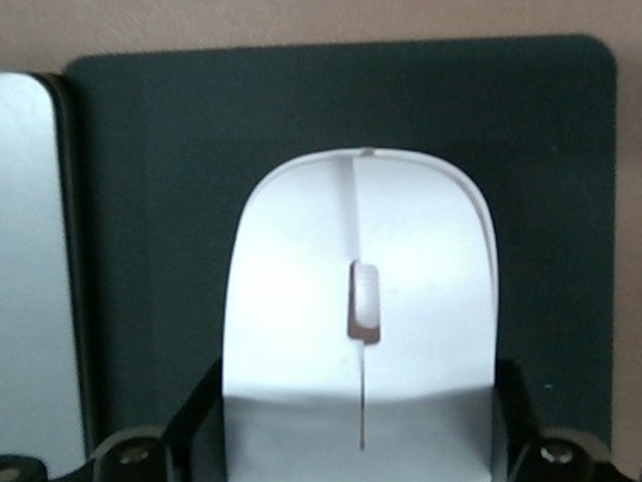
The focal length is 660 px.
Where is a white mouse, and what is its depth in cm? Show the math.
Location: (363, 290)
Edges: (223, 357), (494, 357)
Span in pixels = 494 - 223 = 271 px
Actual span ≈ 5.8 cm
Depth = focal length × actual span / span in pixels = 660 × 5.8 / 271 = 14.1 cm
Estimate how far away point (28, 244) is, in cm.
18.7
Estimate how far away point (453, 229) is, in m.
0.140
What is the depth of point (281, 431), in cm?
14.0
